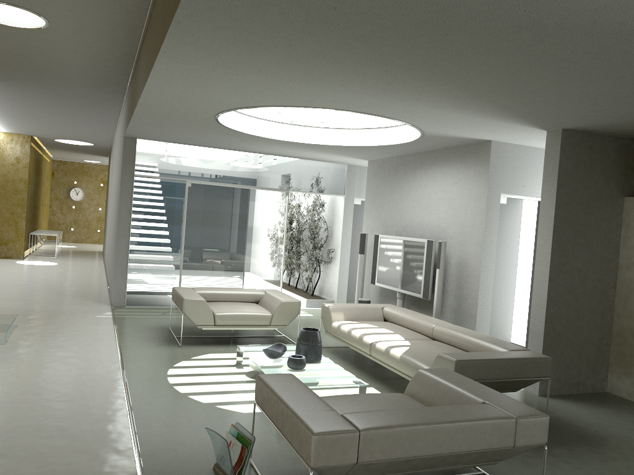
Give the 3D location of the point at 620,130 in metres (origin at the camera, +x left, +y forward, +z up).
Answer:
(-2.97, 5.37, 1.04)

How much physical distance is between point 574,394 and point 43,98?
29.5 feet

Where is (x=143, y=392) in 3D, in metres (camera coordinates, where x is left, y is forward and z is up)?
(1.49, 4.73, -1.34)

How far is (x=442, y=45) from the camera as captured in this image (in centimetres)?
331

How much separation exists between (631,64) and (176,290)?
18.1ft

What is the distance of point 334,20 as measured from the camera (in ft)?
9.99

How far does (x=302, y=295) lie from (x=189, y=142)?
3.83m

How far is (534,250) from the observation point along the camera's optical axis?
6988 millimetres

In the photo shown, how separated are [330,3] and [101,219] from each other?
857 inches

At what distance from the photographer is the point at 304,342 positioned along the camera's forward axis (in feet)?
17.6

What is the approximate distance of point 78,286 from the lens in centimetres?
1062

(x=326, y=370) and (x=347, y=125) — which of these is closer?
(x=326, y=370)

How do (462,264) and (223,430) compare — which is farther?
(462,264)

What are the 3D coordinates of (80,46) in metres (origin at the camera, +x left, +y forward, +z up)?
(2.58, 5.99, 2.09)

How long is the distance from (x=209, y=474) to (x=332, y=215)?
7.59 meters

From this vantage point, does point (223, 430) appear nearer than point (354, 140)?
Yes

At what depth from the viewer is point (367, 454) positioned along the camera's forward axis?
2713mm

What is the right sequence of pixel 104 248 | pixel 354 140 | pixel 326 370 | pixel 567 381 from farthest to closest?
pixel 104 248
pixel 354 140
pixel 567 381
pixel 326 370

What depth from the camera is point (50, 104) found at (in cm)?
968

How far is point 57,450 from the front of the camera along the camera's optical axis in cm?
350

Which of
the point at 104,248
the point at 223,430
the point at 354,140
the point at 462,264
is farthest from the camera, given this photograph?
the point at 104,248

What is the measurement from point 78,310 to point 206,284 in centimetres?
201

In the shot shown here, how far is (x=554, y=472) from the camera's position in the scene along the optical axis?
3736 mm
